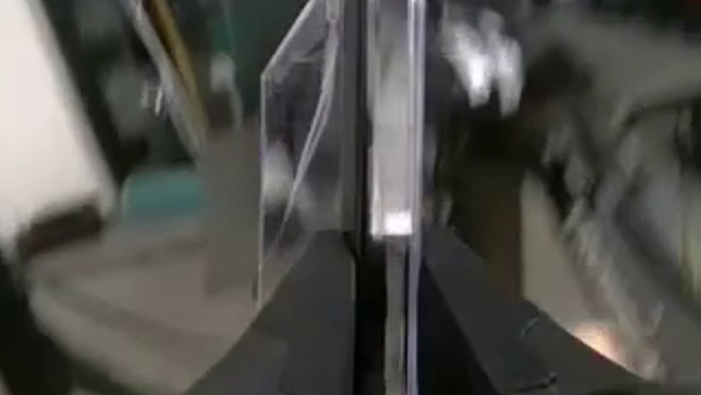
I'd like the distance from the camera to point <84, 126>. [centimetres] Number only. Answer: 355.7
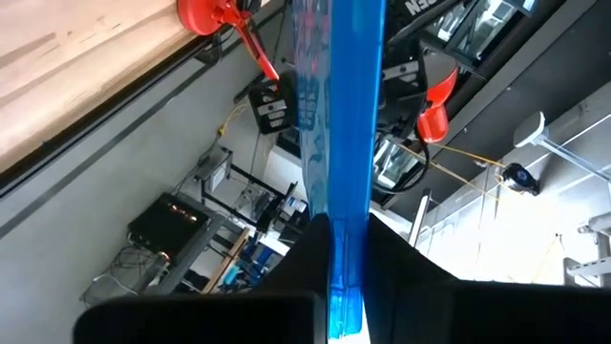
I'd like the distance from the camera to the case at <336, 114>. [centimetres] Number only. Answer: 7.6
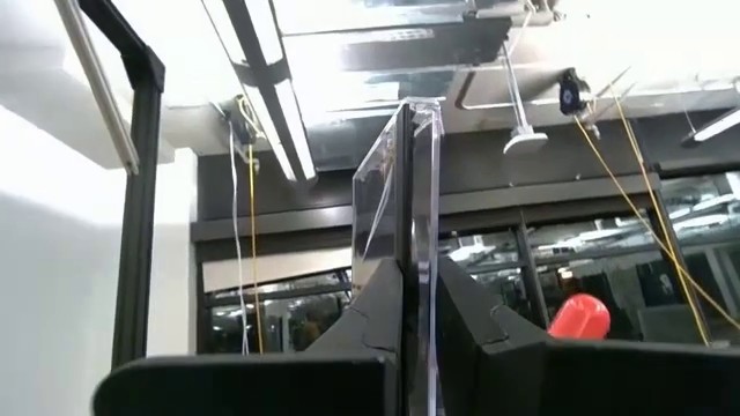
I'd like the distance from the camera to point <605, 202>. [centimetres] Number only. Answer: 379.8
